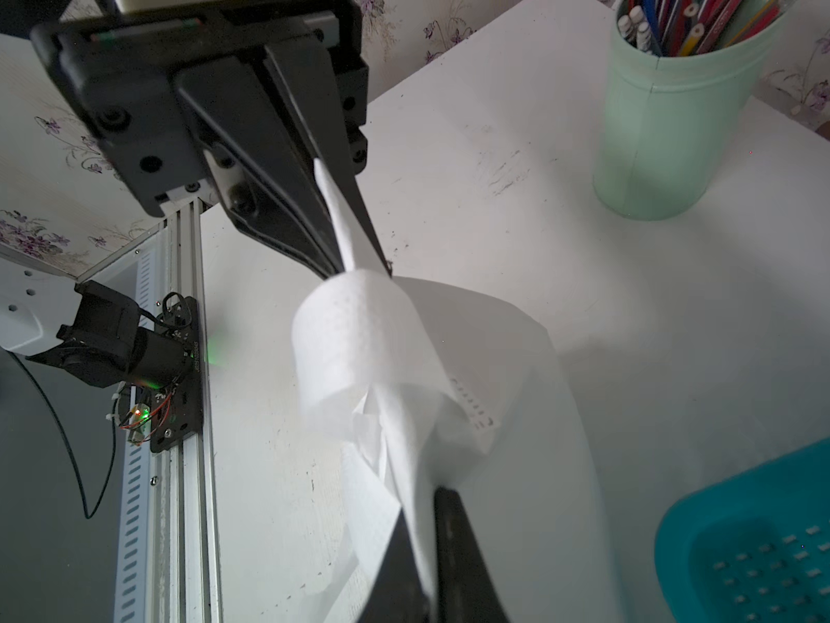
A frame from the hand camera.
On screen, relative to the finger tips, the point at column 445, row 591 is lower.
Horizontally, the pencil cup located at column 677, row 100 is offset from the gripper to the right.
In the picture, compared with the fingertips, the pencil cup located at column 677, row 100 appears higher.
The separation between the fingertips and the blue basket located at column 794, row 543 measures 295 millimetres.
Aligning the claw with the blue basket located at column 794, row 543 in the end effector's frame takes 243 millimetres to the right and 145 millimetres down.
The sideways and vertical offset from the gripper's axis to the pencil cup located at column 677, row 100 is 174 millimetres to the right and 101 millimetres up.
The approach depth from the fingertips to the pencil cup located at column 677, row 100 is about 220 millimetres.
